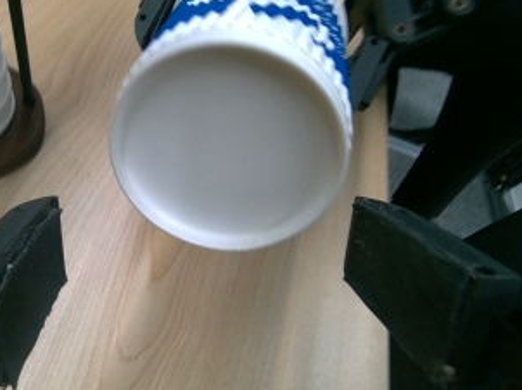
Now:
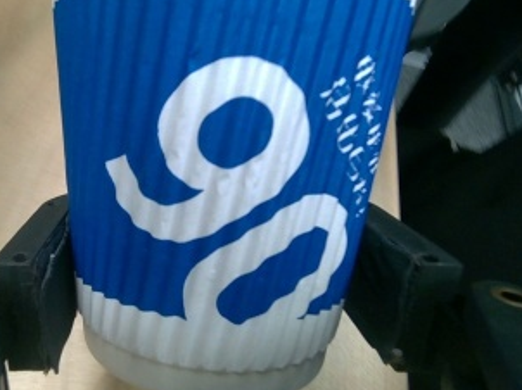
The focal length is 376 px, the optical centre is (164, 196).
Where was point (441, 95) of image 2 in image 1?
[432, 187]
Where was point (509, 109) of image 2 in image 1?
[498, 205]
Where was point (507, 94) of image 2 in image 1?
[497, 194]
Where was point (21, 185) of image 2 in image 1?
[77, 217]
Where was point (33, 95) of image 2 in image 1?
[93, 145]
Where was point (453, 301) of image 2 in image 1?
on the gripper
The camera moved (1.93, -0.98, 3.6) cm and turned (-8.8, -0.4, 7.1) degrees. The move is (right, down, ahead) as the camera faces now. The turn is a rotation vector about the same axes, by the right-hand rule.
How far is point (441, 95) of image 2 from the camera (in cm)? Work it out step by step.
In image 1: (432, 187)
Lens distortion: small
With the camera's turn undone = (432, 187) rotated by (8.8, 0.4, -7.1) degrees = (435, 94)
Shift in x = 435 − 441 = -6 px, too small to triangulate
Estimated depth ≈ 37.6 cm
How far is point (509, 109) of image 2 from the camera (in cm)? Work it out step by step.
In image 1: (498, 205)
Lens distortion: small
With the camera's turn undone = (498, 205) rotated by (8.8, 0.4, -7.1) degrees = (503, 104)
Shift in x = 503 − 509 = -6 px, too small to triangulate
Estimated depth ≈ 116.7 cm
